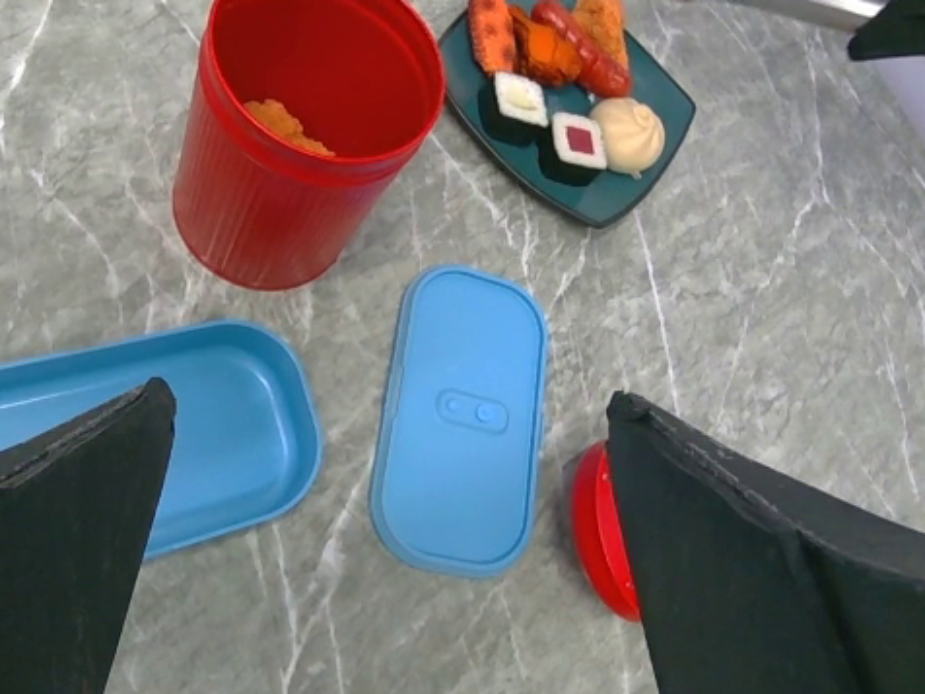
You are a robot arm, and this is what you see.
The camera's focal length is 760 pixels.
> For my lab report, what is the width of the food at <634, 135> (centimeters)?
About 4.6 centimeters.
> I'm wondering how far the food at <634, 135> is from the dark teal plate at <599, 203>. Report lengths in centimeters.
About 5.4 centimeters.
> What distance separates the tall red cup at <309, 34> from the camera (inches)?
About 15.1 inches.
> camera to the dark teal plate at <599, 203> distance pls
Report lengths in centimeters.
About 53.7 centimeters.
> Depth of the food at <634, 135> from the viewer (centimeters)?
About 53.6 centimeters.
